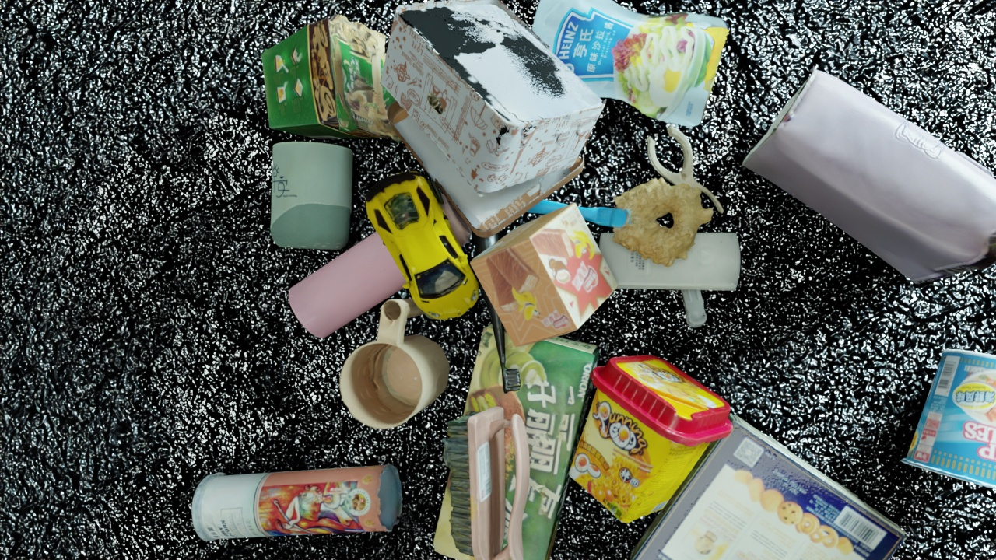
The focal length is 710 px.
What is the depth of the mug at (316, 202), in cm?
76.3
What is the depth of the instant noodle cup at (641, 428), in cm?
66.8
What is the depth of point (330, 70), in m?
0.688
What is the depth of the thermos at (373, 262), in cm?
74.1
